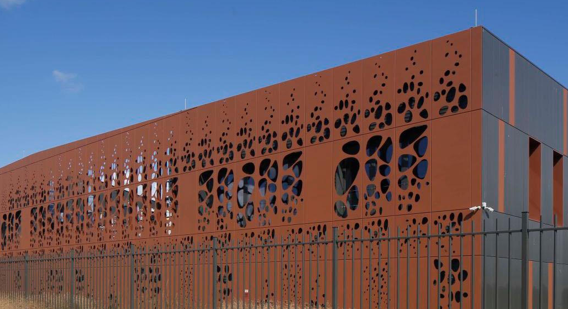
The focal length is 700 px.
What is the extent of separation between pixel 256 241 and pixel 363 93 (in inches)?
236

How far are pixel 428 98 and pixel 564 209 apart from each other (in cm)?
753

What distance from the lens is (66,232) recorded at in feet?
106

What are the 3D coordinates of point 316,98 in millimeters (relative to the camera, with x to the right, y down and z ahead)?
(948, -1626, 20433)

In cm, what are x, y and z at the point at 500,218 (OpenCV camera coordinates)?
(524, 155, 1707)

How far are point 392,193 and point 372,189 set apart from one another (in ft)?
2.23

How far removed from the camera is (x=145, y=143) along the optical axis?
28158mm

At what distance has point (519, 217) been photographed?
18.1 meters

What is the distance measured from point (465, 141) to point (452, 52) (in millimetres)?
2262

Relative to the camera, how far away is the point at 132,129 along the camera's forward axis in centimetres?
2895

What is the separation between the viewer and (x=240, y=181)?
22.9 meters

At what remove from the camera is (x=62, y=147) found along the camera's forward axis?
34007mm

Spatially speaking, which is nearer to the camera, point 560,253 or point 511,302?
point 511,302

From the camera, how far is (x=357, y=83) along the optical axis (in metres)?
19.2

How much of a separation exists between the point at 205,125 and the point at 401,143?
355 inches

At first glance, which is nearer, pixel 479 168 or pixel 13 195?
pixel 479 168

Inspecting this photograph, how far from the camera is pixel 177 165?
26.2 m

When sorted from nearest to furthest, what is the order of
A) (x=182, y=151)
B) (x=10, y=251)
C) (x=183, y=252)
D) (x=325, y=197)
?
(x=183, y=252), (x=325, y=197), (x=182, y=151), (x=10, y=251)

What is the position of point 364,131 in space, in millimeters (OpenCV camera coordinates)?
(2158, -617, 18855)

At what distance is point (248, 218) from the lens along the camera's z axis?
22.3 m

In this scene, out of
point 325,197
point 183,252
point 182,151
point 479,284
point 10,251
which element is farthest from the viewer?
point 10,251

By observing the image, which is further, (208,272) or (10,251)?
(10,251)

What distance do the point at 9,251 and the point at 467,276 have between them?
2875cm
